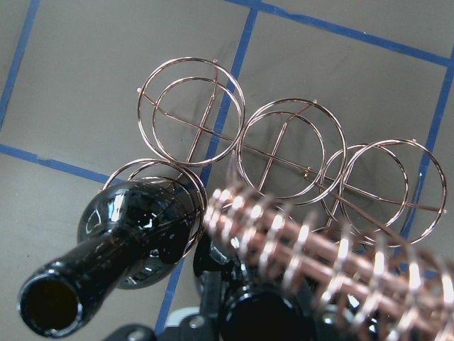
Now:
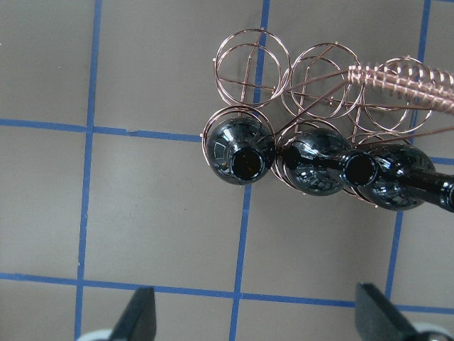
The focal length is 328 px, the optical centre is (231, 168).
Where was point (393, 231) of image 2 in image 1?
out of view
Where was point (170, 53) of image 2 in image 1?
[113, 71]
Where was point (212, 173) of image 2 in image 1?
hidden
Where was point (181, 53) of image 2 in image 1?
[128, 74]
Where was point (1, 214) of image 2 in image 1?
out of view
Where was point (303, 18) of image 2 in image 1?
[290, 60]
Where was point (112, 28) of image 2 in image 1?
[48, 27]
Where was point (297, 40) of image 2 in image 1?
[277, 85]
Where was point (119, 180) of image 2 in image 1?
[14, 219]
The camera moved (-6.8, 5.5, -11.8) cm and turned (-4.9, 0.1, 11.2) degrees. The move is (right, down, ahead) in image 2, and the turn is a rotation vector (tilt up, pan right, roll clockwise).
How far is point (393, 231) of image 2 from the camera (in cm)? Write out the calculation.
Match in image 1: out of view, so can't triangulate
Depth ≈ 51.2 cm
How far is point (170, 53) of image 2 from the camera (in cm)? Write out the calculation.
Match in image 1: (113, 71)
Lens distortion: small
Without the rotation = (113, 71) rotated by (4.9, -0.1, -11.2) degrees = (89, 66)
Parallax in x = 89 - 170 = -81 px
Pixels from centre = 89 - 231 = -142 px
Depth = (focal length · move right - pixels from centre · move ahead) / parallax = (328 · (-6.8) - (-142) · (-11.8)) / (-81) = (-2230.4 - 1675.6) / (-81) = -3906 / (-81) = 48.2 cm
